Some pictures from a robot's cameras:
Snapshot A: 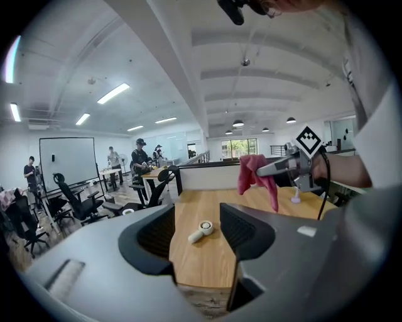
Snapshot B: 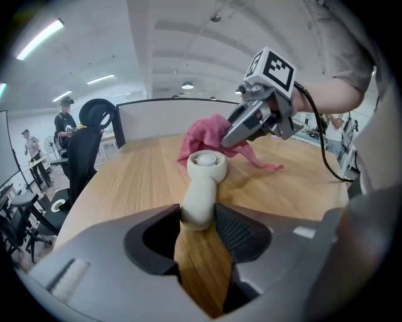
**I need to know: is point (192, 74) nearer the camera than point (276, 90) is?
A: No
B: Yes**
A

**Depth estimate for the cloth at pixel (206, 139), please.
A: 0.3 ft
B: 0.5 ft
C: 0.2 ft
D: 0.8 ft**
B

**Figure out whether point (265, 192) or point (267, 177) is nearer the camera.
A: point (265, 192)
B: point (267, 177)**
A

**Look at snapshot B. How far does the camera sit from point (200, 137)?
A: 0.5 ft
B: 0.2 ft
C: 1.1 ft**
A

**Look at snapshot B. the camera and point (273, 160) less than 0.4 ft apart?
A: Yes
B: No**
B

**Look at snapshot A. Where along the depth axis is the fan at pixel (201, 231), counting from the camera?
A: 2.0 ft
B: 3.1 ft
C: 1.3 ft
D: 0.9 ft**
C

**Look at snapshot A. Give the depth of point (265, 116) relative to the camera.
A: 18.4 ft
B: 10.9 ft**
A

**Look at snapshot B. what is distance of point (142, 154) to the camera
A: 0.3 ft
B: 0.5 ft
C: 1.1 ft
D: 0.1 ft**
C

